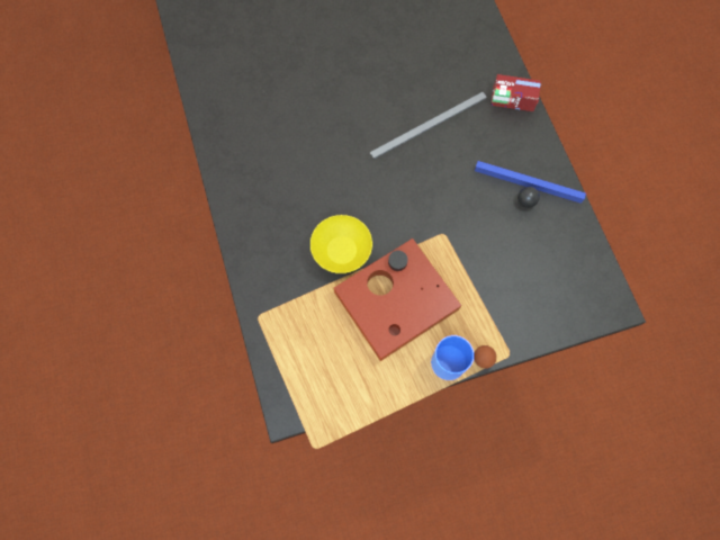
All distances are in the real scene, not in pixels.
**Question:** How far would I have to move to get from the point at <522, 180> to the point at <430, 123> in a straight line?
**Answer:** 21 cm

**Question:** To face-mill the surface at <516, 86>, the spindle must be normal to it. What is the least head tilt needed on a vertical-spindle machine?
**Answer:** 0 degrees

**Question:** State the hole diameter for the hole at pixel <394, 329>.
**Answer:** 2 cm

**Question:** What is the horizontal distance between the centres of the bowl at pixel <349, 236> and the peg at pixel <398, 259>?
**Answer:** 11 cm

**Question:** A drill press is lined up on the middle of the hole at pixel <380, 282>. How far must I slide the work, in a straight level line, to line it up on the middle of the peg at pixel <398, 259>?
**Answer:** 5 cm

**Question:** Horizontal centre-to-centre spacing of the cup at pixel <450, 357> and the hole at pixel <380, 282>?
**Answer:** 18 cm

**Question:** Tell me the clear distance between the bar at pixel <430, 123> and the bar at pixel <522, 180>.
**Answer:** 11 cm

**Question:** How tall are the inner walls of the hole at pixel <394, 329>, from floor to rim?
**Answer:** 2 cm

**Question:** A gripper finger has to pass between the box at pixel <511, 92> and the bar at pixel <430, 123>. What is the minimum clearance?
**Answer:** 1 cm

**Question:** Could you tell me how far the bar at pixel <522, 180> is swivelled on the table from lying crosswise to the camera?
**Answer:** 19 degrees

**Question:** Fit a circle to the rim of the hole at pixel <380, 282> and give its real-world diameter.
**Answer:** 5 cm

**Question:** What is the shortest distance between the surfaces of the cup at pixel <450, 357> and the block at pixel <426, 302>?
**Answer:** 4 cm

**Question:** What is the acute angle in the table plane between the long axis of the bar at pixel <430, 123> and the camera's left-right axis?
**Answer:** 31 degrees

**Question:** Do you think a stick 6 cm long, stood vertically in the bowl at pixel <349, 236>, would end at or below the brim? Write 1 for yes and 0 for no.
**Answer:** 0

